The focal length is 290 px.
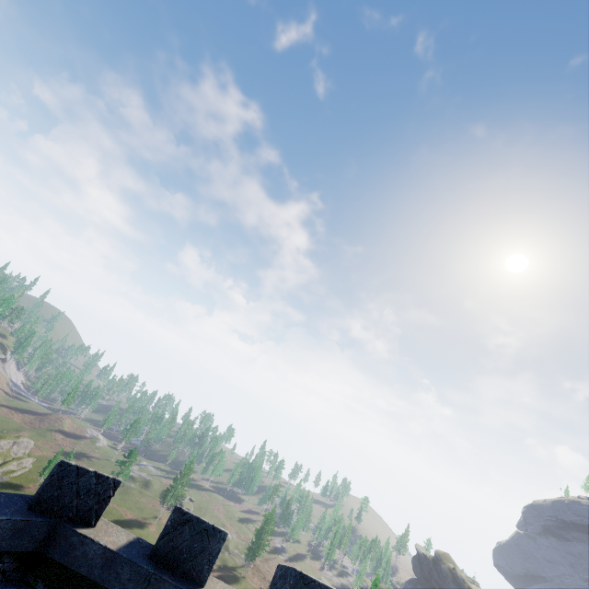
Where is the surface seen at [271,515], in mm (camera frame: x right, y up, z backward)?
(-5797, -54676, -72750)

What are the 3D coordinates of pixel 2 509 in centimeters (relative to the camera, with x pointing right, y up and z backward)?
(-553, -406, -557)

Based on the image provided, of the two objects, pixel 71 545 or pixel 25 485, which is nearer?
pixel 71 545

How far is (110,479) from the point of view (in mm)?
6590

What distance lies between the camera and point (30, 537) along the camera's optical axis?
5695 millimetres

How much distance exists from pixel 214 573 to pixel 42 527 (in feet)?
260

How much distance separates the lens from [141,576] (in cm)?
591

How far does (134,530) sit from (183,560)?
255ft

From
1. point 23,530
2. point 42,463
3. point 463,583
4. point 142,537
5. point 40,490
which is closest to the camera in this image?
point 23,530

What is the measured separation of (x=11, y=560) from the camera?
18.1 feet

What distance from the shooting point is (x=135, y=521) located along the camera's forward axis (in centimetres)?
6556

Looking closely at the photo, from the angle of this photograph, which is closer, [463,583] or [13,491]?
[13,491]

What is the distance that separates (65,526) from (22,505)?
0.95 meters

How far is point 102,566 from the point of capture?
19.3 ft

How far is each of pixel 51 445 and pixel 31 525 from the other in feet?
334

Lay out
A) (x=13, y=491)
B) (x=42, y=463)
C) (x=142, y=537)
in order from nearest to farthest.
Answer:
(x=13, y=491) < (x=142, y=537) < (x=42, y=463)

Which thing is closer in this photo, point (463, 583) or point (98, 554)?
point (98, 554)

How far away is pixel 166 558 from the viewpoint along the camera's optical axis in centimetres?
630

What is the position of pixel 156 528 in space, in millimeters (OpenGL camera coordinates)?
(-31856, -54230, -68188)

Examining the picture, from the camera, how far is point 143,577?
233 inches

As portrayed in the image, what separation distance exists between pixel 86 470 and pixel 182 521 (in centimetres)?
238

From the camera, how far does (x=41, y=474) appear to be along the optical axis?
60344mm

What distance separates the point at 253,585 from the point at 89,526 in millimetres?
83488
